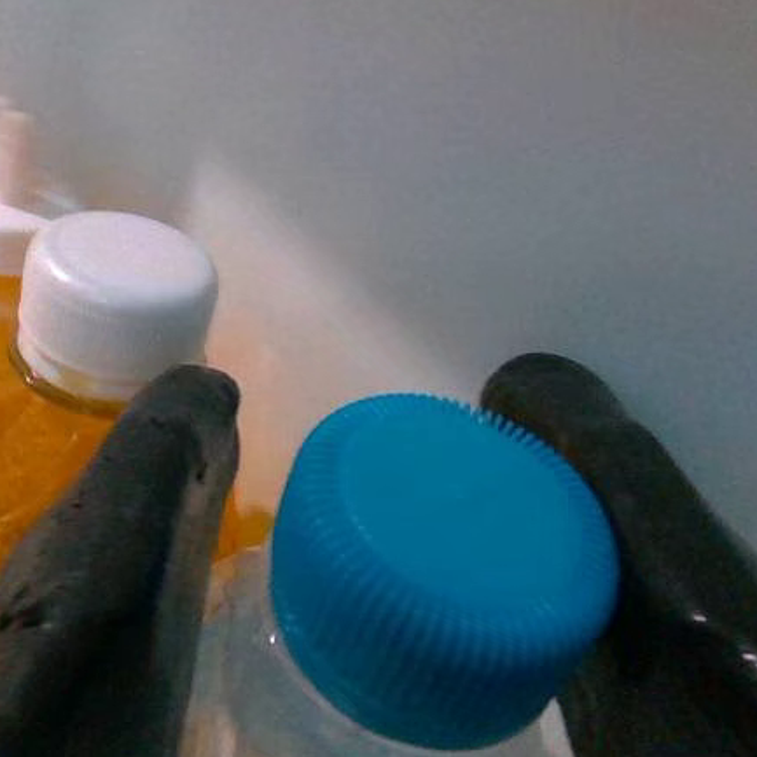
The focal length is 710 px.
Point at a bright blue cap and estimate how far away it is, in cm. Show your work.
Pixel: (444, 555)
Edges: (290, 476), (574, 665)
Size in the image = √((574 − 290)² + (665 − 476)²) = 341 px
Physical size ≈ 3.0 cm
Distance from the camera = focal length × physical size / size in the image = 710 × 3.0 / 341 = 6.2 cm
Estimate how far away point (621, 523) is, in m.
0.067
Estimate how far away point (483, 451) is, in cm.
7.3
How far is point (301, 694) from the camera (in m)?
0.073
